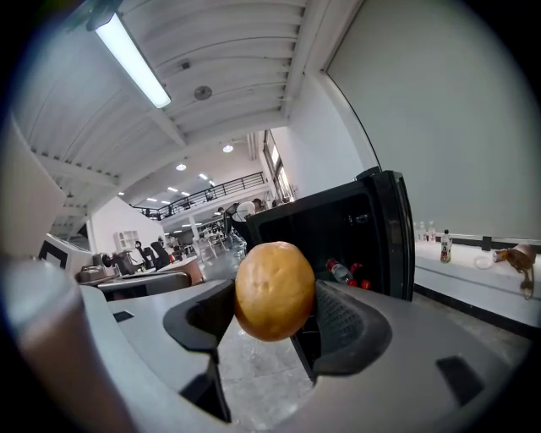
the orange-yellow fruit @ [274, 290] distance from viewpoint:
8 centimeters.
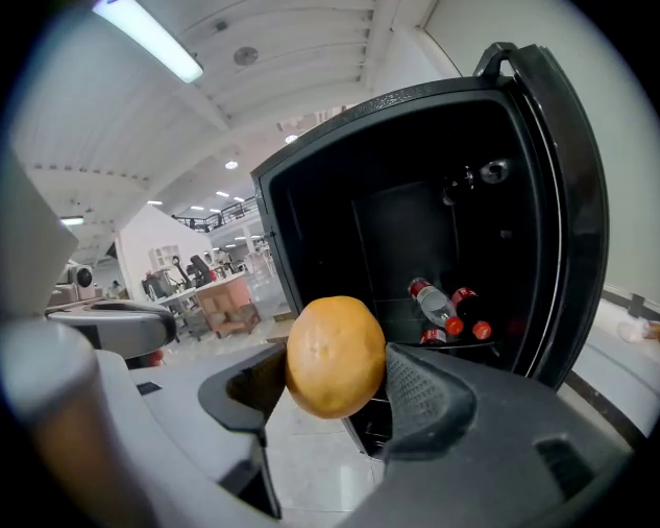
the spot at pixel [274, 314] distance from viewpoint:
212 centimeters.
